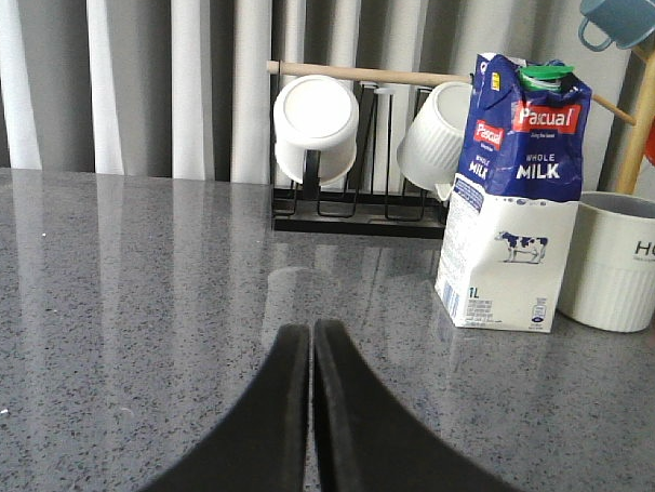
Q: What depth would a depth sensor at the camera report for the surface at x=348, y=84? A rough figure will do. Say it as you would aloud.
A: sixty-six centimetres
Q: What is the true 3D distance from the surface at x=166, y=173 to the surface at x=511, y=408? A rough figure will do. Say it as you would aloud.
A: sixty-one centimetres
Q: Pick the nearer of the surface at x=449, y=321 and the surface at x=511, y=408.
A: the surface at x=511, y=408
Q: Tell me how far into the scene the surface at x=318, y=281 sits, measured from the camera. A rough figure will do. Say it as you would aloud.
A: forty-seven centimetres
